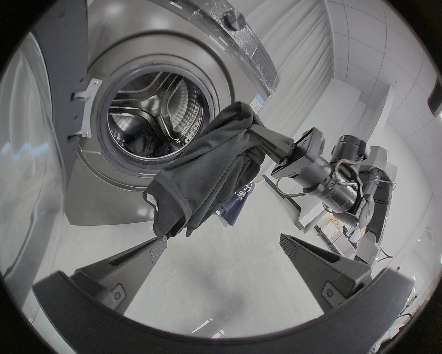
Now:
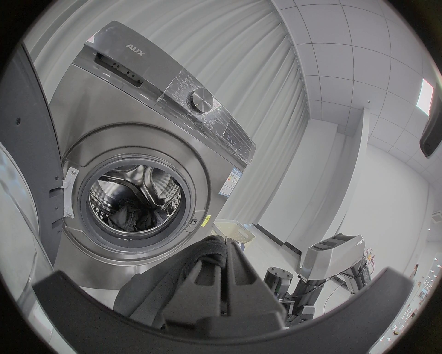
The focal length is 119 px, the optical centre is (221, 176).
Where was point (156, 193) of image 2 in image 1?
[171, 125]
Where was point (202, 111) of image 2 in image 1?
[234, 29]
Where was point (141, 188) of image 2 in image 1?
[158, 118]
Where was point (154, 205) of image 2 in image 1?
[170, 138]
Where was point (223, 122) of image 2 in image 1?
[253, 44]
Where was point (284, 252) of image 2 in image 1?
[285, 205]
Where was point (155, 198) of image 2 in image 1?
[171, 131]
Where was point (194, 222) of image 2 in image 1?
hidden
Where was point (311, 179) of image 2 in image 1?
[324, 139]
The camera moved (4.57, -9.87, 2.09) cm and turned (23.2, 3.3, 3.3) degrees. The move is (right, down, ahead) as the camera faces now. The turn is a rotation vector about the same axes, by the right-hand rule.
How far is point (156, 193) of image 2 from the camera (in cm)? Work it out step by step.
Match in image 1: (171, 125)
Lens distortion: too large to triangulate
Depth by eye: about 58.0 cm
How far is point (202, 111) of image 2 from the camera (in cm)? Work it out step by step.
Match in image 1: (234, 29)
Lens distortion: too large to triangulate
Depth by eye: about 25.3 cm
